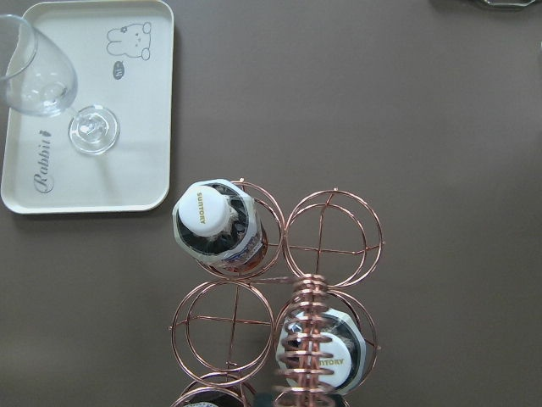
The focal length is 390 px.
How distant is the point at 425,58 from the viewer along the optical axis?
0.566 m

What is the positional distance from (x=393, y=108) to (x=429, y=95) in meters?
0.056

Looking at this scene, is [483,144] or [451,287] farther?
[483,144]

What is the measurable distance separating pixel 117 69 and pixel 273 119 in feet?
0.766

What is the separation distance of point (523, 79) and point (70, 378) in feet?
2.391

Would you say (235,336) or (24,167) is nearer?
(235,336)

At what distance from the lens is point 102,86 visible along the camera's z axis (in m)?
0.554

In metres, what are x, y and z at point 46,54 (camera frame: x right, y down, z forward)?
(-0.211, -0.142, 0.368)

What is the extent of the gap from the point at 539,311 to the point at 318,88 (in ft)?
1.353

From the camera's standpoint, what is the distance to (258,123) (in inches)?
21.52

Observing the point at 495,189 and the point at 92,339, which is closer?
the point at 92,339

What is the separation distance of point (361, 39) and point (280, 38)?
11.7 centimetres

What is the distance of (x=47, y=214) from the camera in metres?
0.521

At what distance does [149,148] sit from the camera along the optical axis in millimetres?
538

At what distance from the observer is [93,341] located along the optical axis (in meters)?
0.493

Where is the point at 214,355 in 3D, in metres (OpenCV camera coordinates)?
(-0.071, 0.186, 0.490)

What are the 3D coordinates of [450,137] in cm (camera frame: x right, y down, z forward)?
(24.7, -9.4, 54.4)

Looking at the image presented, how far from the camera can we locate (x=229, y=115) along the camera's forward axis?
1.800ft

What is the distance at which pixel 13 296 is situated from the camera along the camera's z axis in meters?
0.502

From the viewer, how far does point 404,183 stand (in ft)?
1.744

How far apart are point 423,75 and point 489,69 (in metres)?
0.097
